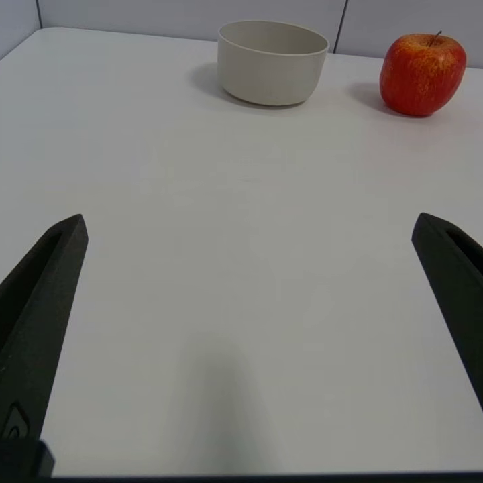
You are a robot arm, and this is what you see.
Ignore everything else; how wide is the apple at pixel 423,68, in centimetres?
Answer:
7.6 centimetres or so.
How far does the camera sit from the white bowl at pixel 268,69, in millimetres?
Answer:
398 millimetres or so.
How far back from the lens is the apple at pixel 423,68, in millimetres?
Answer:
Maybe 411 millimetres.
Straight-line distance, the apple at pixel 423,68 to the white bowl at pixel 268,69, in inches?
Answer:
About 5.9 inches apart.
